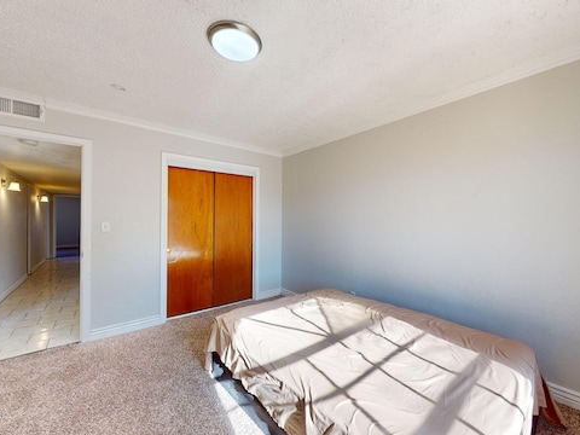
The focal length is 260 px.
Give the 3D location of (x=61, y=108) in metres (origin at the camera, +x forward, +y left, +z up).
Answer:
(2.82, 2.20, 1.07)

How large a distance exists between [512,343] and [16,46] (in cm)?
374

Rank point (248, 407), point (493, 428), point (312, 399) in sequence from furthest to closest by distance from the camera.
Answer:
point (248, 407)
point (312, 399)
point (493, 428)

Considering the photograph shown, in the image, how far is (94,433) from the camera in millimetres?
1692

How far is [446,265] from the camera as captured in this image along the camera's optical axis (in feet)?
7.36

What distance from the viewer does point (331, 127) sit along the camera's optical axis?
3.14 m

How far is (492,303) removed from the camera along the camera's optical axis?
6.38ft

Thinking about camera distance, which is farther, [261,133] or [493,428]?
[261,133]

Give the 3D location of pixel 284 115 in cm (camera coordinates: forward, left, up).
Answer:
(286, 3, 111)

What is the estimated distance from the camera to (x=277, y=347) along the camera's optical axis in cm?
166

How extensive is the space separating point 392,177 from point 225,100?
1840 millimetres

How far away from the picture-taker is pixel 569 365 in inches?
62.3

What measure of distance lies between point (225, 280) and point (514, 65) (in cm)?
399

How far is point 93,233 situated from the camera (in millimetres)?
2972

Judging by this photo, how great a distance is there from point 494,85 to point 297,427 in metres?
2.67

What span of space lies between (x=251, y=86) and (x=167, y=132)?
159 cm

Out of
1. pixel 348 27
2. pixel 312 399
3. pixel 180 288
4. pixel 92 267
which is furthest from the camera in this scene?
pixel 180 288

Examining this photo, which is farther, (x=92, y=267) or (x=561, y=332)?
(x=92, y=267)

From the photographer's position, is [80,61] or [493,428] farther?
[80,61]

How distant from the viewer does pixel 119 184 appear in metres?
3.11

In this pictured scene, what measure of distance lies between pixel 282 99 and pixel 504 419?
2.64 m

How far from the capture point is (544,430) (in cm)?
143

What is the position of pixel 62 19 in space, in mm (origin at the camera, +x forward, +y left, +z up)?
(1641, 1275, 1126)
